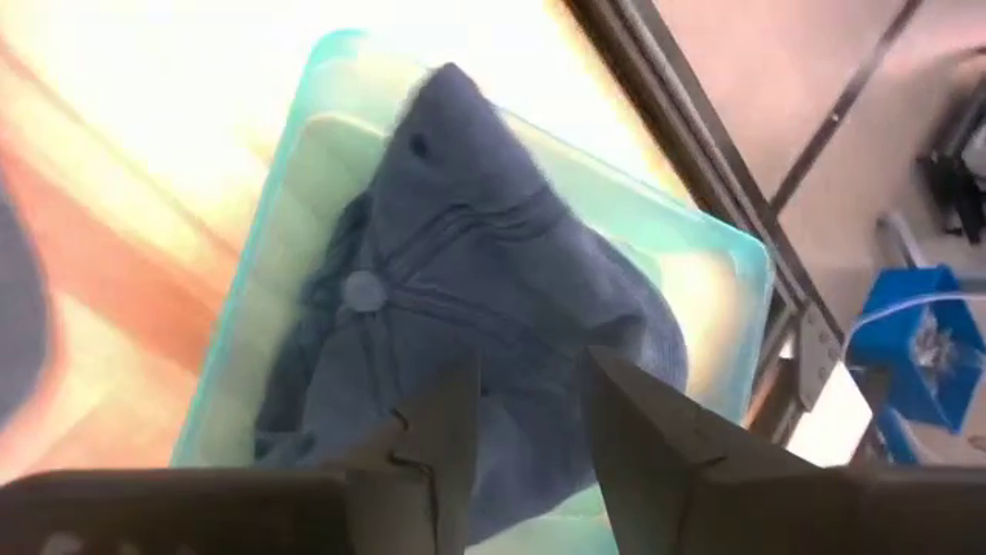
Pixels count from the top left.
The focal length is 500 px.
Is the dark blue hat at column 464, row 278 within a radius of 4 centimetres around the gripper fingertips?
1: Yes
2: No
2
